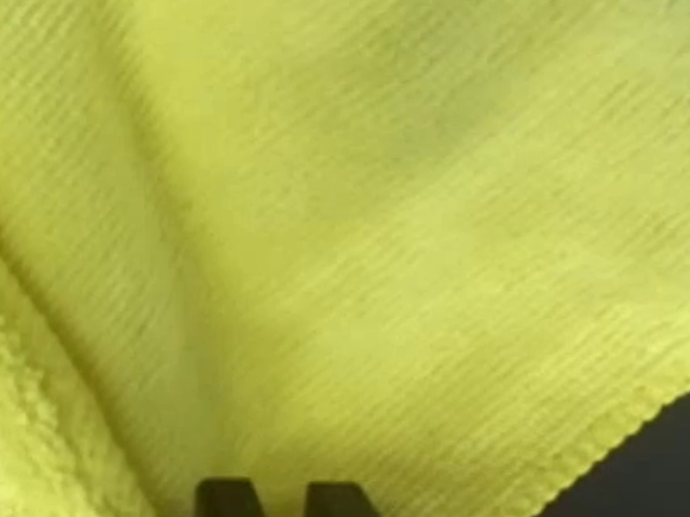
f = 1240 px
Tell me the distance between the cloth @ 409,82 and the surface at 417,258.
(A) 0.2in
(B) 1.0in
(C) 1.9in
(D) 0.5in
(B)

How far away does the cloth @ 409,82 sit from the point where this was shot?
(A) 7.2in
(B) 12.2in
(A)

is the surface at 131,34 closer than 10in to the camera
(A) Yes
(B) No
(A)

